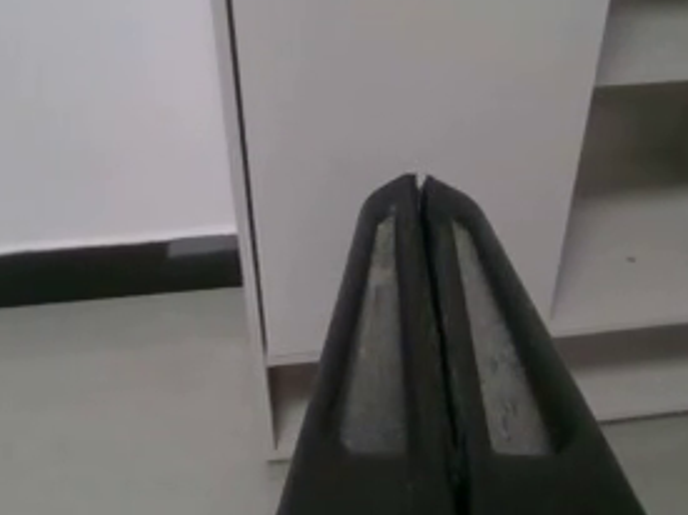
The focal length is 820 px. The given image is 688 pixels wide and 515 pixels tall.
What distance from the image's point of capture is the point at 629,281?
672mm

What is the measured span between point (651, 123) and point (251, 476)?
50.1 centimetres

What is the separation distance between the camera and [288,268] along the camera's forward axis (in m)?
0.543

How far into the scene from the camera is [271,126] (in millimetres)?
474

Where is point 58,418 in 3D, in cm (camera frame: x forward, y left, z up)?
(71.9, 25.1, -14.2)

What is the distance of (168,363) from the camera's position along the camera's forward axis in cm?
76.0

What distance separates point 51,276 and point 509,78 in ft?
1.676

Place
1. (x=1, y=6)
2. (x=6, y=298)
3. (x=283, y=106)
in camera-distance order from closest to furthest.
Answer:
(x=283, y=106) → (x=1, y=6) → (x=6, y=298)

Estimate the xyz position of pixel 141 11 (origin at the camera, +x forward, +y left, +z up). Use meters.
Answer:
(0.661, 0.166, 0.203)

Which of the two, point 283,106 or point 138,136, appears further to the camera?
point 138,136

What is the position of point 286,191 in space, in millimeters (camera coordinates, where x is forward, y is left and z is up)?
(504, 35, 42)

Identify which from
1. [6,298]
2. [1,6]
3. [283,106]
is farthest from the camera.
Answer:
[6,298]

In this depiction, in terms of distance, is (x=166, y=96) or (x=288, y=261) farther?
(x=166, y=96)

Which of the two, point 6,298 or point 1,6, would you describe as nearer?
point 1,6

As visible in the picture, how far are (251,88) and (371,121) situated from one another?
7.5 centimetres

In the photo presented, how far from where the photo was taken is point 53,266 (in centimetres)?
78.6

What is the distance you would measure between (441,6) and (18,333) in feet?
1.778

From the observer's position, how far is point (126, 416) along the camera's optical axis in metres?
0.721

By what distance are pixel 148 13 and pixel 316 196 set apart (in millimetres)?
265

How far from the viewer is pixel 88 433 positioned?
709 mm

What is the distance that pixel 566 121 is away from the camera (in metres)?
0.505

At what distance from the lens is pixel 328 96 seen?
46.8cm

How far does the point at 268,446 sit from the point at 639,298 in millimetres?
326
